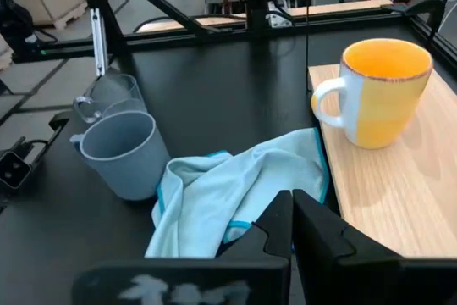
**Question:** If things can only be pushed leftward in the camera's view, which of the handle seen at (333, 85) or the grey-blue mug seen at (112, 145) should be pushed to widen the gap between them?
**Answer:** The grey-blue mug.

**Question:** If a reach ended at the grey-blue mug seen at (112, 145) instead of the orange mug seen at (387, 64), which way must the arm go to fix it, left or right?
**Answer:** Right.

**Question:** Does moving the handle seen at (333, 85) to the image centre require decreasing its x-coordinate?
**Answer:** Yes.

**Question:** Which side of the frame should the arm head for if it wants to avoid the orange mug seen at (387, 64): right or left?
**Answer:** Left.

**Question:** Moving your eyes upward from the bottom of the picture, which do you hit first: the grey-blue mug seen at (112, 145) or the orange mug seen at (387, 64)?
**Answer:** The grey-blue mug.

